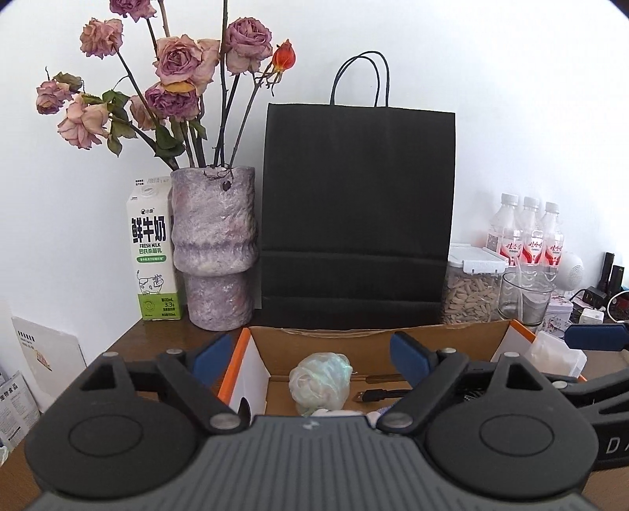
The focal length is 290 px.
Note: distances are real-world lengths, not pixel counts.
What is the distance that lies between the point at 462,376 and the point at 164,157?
16.27 inches

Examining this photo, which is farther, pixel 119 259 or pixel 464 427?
pixel 119 259

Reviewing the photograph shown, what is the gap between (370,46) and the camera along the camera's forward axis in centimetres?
39.3

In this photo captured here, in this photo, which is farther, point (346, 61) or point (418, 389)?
point (346, 61)

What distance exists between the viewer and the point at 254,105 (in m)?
0.428

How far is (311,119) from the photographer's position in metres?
0.349

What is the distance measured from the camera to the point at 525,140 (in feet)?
1.376

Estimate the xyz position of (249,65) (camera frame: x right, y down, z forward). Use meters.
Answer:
(-0.072, -0.224, 0.273)

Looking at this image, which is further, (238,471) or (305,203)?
(305,203)

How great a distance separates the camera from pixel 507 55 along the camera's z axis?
370 millimetres

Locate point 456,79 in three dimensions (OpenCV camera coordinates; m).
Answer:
(0.257, -0.327, 0.400)

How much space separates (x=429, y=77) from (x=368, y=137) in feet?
0.702

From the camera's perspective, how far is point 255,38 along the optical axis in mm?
248

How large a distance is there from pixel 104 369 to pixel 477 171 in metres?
0.556

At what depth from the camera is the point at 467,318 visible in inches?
15.88

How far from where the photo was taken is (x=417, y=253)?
0.374 meters

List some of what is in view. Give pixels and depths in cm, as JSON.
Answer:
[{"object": "open cardboard box", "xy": [354, 340], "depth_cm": 30.4}, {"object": "pale green crumpled ball", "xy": [320, 381], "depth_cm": 24.4}, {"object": "black paper bag", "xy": [358, 220], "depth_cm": 37.4}, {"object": "milk carton", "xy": [151, 252], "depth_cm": 40.9}]

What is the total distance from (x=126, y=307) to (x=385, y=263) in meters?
0.543
